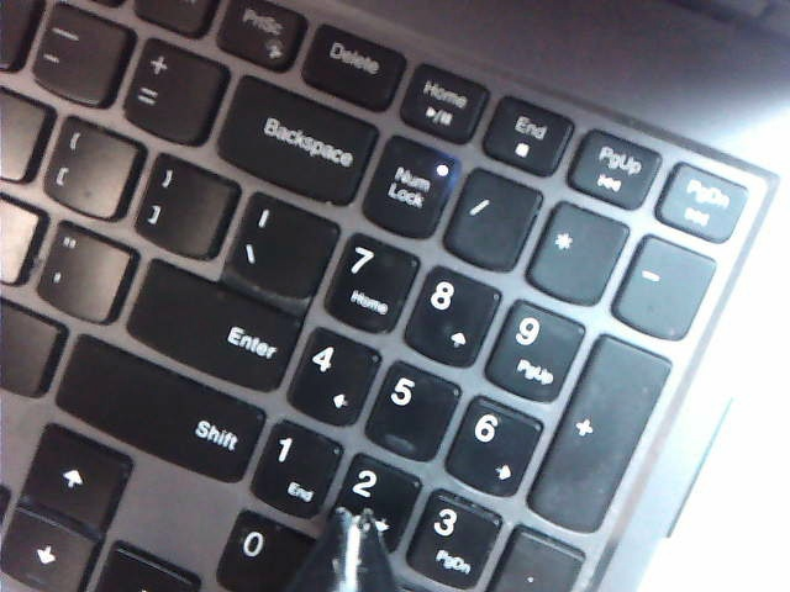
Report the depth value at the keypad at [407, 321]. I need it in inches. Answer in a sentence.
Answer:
From where the picture was taken, the keypad at [407, 321] is about 4.0 inches away.
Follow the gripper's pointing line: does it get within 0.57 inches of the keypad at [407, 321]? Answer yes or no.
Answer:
No.
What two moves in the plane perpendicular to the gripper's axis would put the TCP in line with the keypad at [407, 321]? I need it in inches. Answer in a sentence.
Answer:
To center the keypad at [407, 321] on the tool axis, the gripper moves 0.4 inches right and 0.9 inches up.
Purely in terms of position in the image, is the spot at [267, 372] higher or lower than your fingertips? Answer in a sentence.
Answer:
In the image, the spot at [267, 372] appears higher than the fingertips.
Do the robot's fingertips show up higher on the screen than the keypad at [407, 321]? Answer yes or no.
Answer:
No.
